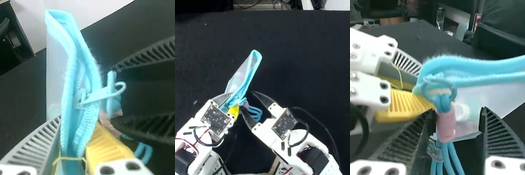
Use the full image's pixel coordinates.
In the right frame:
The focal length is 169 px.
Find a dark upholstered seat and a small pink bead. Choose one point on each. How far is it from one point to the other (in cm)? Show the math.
Dark upholstered seat: at (518, 21), depth ≈ 53.7 cm
Small pink bead: at (445, 125), depth ≈ 13.1 cm
Gap across the image ≈ 31.7 cm
Depth gap = 53.7 − 13.1 = 40.6 cm
Total distance = √(gap across the image² + depth gap²) = √(31.7² + 40.6²) = 51.5 cm
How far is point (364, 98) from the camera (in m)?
0.103
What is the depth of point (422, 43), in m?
0.551
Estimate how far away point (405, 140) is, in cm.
9.4
